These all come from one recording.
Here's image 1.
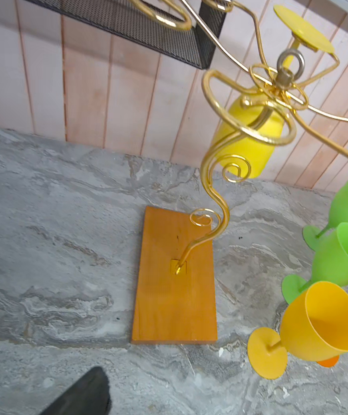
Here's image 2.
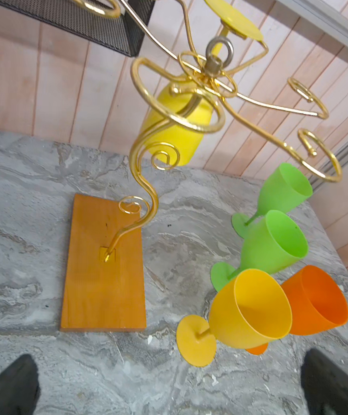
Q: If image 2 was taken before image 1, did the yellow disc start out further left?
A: Yes
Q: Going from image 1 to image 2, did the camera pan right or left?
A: Right
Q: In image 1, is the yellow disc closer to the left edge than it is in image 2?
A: No
